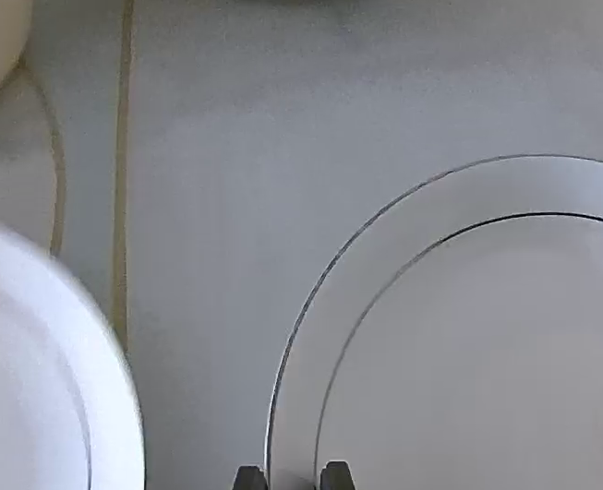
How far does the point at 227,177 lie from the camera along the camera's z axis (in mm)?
233

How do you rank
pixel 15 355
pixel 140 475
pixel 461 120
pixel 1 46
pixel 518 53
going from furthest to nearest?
pixel 518 53 > pixel 461 120 > pixel 1 46 > pixel 15 355 > pixel 140 475

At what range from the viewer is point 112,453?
16.9 centimetres

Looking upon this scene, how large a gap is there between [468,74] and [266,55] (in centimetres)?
8.4

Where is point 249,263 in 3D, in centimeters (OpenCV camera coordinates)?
(-1.6, 0.6, 21.7)

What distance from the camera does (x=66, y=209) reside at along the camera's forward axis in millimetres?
218

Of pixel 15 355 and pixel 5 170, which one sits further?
pixel 5 170

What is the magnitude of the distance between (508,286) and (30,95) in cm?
18.1

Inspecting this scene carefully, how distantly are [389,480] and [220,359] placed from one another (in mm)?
65

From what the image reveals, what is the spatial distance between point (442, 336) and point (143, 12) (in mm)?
184

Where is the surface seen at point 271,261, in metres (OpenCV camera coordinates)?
(-0.009, 0.005, 0.219)

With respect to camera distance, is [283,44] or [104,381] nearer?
[104,381]

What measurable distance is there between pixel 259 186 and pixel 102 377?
0.088 m

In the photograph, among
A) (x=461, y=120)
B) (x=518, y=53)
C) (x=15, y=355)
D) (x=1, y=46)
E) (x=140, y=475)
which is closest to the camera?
(x=140, y=475)

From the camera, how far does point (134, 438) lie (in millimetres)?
169

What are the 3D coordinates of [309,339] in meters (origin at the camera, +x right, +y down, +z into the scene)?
(0.002, 0.023, 0.165)

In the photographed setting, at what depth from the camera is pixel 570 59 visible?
298 millimetres

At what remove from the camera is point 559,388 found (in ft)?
0.606

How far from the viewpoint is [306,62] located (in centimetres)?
26.8

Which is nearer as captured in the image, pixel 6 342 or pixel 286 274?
pixel 6 342

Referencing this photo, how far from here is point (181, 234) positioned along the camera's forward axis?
0.219 m

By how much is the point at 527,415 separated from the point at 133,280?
0.405 feet

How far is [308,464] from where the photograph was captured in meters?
0.149
